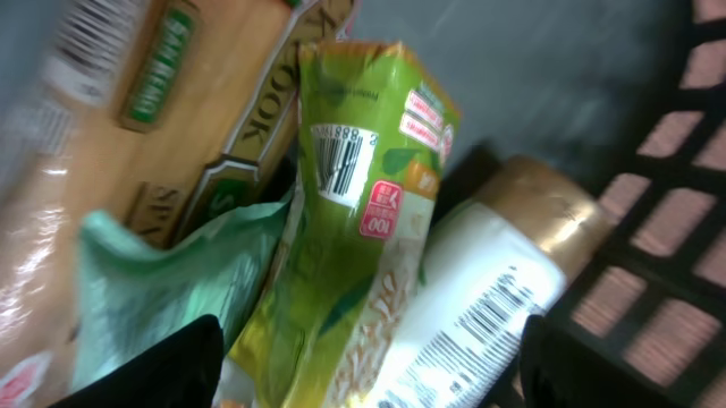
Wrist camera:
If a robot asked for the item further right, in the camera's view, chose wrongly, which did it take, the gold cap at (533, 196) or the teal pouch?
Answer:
the teal pouch
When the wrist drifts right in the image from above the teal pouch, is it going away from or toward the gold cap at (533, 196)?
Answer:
toward
